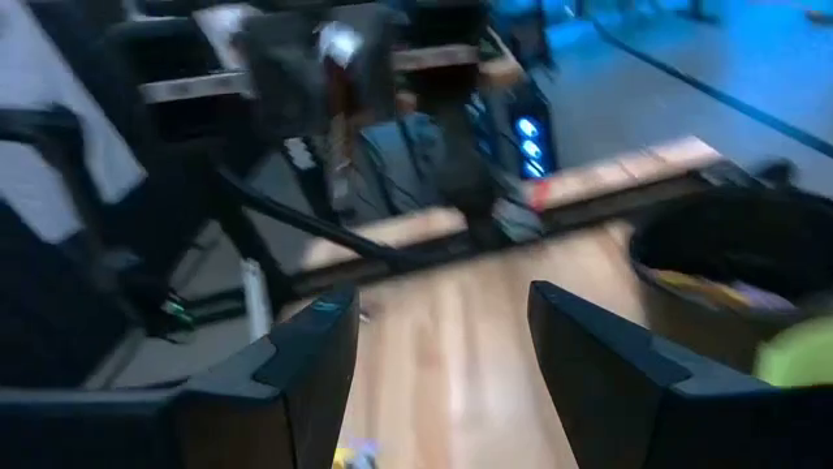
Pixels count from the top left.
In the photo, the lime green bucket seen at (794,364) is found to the right of the gripper.
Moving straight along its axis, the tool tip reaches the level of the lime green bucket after 16 cm.
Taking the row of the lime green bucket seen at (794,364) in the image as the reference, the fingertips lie above it.
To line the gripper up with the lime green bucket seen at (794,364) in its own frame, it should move 27 cm to the right and 14 cm down.
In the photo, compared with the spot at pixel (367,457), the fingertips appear higher.
